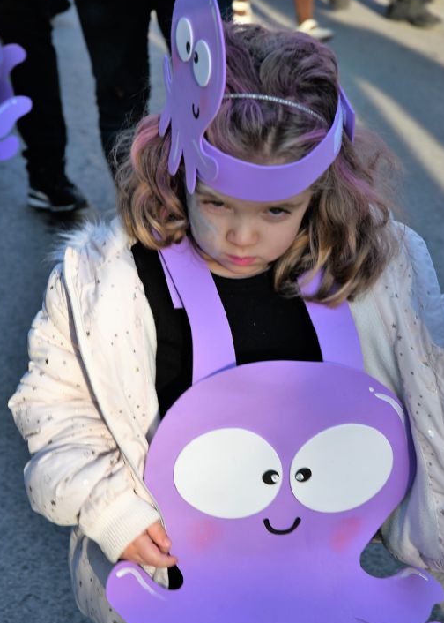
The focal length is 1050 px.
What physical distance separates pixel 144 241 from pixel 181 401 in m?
0.29

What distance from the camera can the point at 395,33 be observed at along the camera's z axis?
224 inches

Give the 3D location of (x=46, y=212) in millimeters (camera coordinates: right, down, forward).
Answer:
(-625, -352, 3739)

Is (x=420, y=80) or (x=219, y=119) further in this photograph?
(x=420, y=80)

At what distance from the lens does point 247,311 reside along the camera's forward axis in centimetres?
179

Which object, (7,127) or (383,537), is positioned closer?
(383,537)

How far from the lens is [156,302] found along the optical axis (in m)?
1.74

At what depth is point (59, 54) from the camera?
5.30m

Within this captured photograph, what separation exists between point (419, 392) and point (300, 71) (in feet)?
1.78

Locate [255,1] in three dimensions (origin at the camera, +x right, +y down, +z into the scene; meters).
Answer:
(0.20, -1.85, 6.30)

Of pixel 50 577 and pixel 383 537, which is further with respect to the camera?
pixel 50 577

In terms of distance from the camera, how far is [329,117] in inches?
64.4

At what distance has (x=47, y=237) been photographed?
3.63 metres

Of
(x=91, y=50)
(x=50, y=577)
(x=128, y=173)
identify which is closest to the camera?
(x=128, y=173)

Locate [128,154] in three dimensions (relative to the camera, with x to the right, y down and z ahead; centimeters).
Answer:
(-17, -29, 193)

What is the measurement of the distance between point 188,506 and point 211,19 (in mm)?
745

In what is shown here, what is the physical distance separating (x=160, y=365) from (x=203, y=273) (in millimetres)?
187

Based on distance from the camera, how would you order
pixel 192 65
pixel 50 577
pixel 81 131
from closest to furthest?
pixel 192 65 → pixel 50 577 → pixel 81 131

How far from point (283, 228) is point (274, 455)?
359 mm

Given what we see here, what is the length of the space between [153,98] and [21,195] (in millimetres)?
902

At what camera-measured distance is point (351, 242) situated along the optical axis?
1728 mm

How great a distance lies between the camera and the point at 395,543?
1812 mm

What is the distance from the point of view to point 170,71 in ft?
5.34
